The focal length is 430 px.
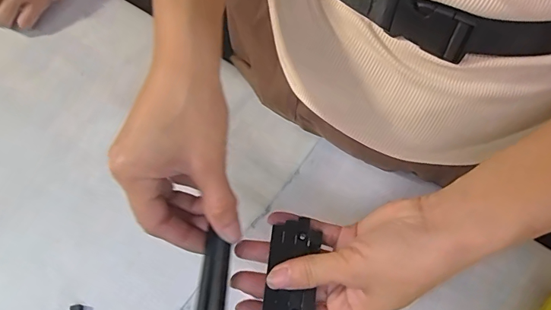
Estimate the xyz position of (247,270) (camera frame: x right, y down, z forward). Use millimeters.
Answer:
(-18, 77, 277)

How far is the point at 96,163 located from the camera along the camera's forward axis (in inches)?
17.12

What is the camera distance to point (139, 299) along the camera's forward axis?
0.371 meters

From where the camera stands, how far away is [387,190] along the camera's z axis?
414 mm

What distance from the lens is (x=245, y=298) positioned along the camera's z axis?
0.272 m

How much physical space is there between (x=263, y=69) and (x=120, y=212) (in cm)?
18.8

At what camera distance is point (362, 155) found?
37.7 cm

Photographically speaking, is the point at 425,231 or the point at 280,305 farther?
the point at 280,305

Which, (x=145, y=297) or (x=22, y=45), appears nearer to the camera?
(x=145, y=297)

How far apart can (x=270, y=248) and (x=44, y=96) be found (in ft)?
1.066

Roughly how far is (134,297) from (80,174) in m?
0.137

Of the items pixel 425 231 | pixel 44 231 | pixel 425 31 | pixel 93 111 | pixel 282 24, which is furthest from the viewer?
pixel 93 111

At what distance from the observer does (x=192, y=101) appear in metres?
0.243

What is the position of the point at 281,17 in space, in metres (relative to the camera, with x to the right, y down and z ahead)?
(0.006, -0.104, 0.341)

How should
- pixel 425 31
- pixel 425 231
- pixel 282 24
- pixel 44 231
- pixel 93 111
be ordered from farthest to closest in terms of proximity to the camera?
pixel 93 111 > pixel 44 231 > pixel 282 24 > pixel 425 31 > pixel 425 231

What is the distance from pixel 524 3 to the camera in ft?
0.738

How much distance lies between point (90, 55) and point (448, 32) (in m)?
0.392

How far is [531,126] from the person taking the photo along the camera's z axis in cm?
29.7

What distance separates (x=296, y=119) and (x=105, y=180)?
196 mm

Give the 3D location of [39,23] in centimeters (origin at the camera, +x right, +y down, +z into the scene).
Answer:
(-25.9, -14.2, 50.4)

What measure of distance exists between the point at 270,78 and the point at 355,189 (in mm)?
135

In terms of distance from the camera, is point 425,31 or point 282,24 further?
point 282,24

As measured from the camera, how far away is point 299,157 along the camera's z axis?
0.432m
